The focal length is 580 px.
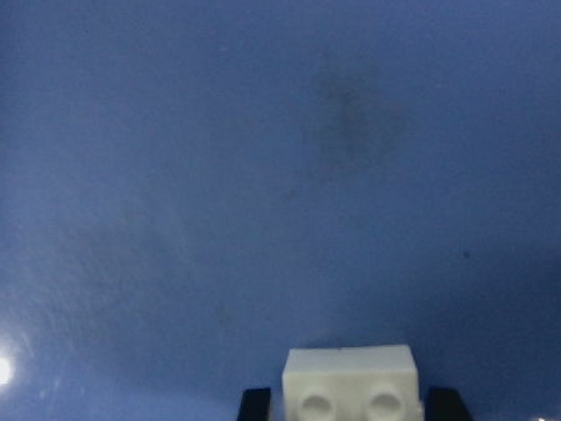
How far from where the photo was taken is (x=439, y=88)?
0.153 meters

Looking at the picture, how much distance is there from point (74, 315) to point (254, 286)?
0.053 m

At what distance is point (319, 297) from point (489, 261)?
47 millimetres

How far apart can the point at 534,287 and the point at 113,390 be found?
4.81 inches

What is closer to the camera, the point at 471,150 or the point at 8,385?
the point at 471,150

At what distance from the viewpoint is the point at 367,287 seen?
0.521 ft

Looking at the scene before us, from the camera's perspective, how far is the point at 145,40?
6.40 inches

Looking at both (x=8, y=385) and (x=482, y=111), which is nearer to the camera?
(x=482, y=111)

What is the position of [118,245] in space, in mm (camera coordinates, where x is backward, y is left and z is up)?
(-167, 46, -10)

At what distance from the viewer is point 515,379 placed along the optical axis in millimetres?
155

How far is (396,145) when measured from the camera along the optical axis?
0.155 meters

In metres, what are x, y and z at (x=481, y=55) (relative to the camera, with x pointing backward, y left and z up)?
(-0.151, -0.053, 0.041)

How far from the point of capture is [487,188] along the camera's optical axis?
153mm

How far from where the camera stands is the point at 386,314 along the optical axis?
0.520ft

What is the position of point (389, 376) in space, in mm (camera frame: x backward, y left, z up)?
(-140, -26, -40)

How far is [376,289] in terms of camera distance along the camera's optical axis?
0.158m

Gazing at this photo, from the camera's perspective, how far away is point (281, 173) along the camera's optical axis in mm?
160

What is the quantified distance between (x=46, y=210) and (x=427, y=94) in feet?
0.367

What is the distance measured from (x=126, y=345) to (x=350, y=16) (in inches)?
4.39

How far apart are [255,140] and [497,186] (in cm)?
6.7
